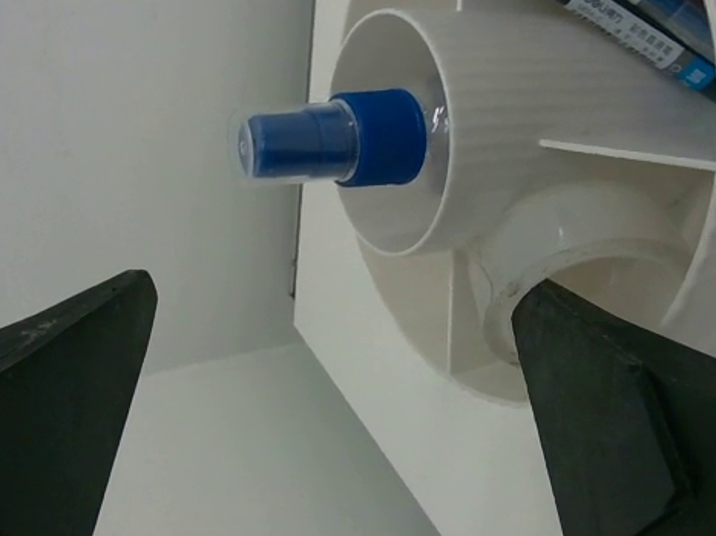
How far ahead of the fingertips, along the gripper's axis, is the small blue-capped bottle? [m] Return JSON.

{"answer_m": 0.012}

